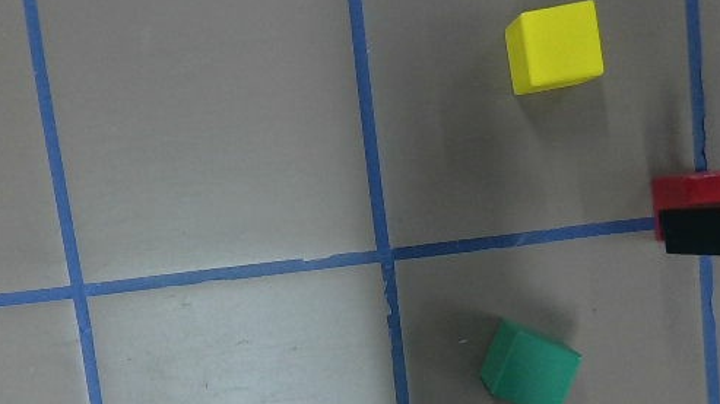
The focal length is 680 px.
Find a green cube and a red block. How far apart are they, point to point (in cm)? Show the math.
Green cube: pixel (527, 369), depth ~ 47.4 cm
Red block: pixel (700, 187), depth ~ 46.1 cm
Offset across the image ~ 17.0 cm
Depth offset = 47.4 - 46.1 = 1.3 cm
Distance = sqrt(offset across the image**2 + depth offset**2) = sqrt(17.0**2 + 1.3**2) = 17.0 cm
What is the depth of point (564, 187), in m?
0.511
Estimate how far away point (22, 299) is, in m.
0.530
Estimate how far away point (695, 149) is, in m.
0.506
